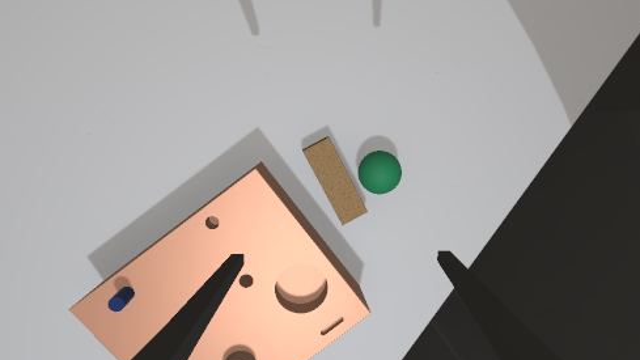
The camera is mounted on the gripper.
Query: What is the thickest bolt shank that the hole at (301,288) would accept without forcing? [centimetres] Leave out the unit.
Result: 5
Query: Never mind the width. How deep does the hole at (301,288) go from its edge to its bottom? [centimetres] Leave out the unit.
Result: 2
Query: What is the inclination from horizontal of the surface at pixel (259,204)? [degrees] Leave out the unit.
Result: 0
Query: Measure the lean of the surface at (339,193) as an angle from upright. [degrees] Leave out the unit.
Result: 90
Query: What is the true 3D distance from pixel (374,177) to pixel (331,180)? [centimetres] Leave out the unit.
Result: 4
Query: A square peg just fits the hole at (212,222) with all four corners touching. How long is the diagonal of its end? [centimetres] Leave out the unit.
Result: 1
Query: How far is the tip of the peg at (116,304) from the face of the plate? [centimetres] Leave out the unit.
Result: 2
